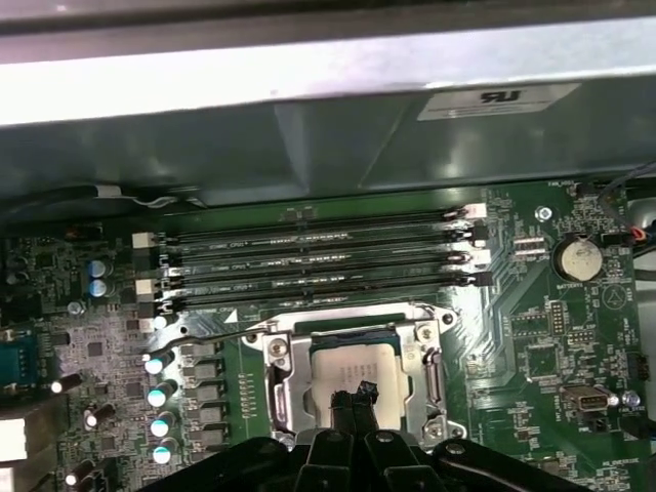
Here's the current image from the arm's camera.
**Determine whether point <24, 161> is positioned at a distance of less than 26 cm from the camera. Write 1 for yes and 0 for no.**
1

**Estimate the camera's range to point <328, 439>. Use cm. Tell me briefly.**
10.9 cm from the camera.

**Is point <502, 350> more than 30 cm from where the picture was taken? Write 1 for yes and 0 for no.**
0

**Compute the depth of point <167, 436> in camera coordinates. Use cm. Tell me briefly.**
Somewhere near 19.2 cm.

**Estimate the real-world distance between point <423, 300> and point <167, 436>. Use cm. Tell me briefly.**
Looks like 13.9 cm.

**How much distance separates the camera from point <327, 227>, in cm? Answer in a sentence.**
Its depth is about 19.4 cm.

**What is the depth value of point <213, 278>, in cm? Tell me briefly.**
About 19.3 cm.

